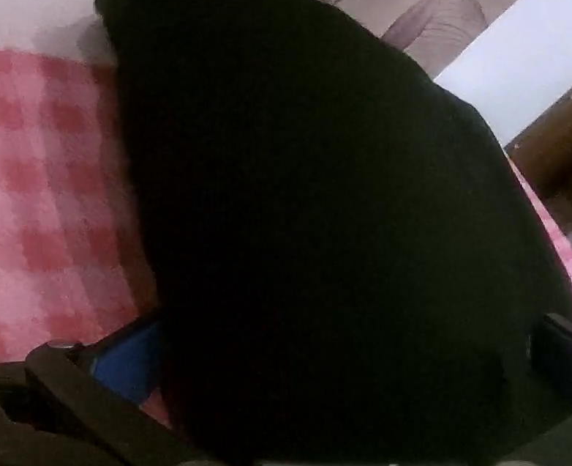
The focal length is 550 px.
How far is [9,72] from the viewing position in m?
0.180

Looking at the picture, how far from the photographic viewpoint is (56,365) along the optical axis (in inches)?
3.49

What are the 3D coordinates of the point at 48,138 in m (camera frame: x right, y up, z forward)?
(-0.085, 0.031, 0.176)

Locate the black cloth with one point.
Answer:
(324, 174)

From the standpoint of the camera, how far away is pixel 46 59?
0.649ft

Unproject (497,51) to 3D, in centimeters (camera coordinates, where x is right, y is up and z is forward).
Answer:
(24.3, 20.9, 56.6)

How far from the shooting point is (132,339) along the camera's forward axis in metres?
0.117

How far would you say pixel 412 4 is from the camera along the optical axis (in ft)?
1.294

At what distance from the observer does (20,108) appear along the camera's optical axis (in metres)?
0.174

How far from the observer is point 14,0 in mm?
205

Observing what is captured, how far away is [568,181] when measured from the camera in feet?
3.981
